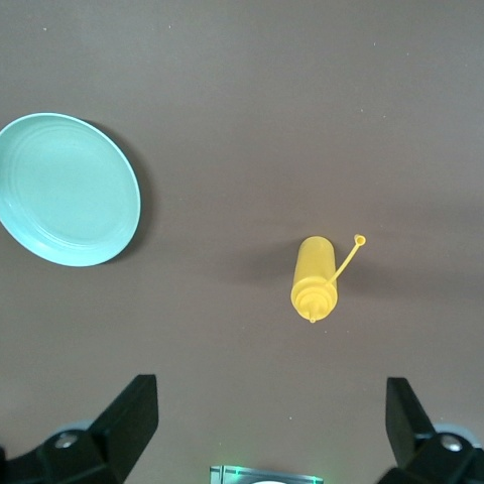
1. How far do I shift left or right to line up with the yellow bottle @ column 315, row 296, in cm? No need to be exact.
3 centimetres to the right, roughly.
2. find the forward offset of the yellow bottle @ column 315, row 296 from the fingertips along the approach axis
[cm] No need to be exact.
I'd say 22 centimetres.
